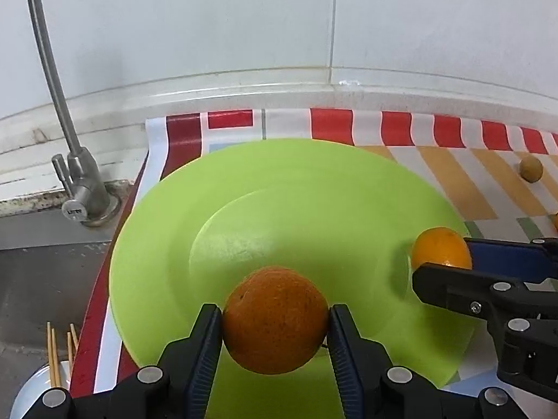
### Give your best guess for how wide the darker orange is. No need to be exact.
4cm

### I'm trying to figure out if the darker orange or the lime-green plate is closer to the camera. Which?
the darker orange

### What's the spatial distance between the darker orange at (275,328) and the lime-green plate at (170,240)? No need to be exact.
12cm

